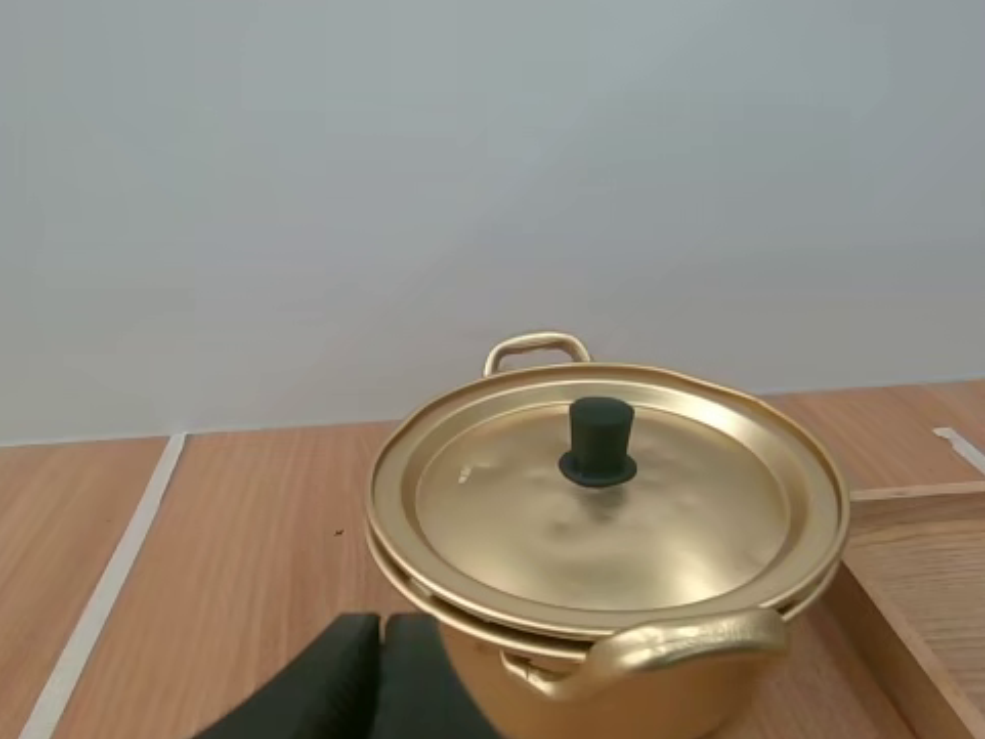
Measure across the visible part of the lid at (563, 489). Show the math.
Actual size ≈ 16.3 cm
Edge pixels: (396, 434), (817, 574)
Size in pixels = √((817 - 396)² + (574 - 434)²) = 444 px
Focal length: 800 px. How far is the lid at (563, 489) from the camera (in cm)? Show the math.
Depth = focal length · actual size / size in pixels = 800 · 16.3 / 444 = 29.4 cm
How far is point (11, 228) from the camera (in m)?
0.421
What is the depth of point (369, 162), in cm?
41.7
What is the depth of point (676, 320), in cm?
47.4
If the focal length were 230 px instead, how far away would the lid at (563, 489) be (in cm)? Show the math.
Depth = focal length · actual size / size in pixels = 230 · 16.3 / 444 = 8.4 cm
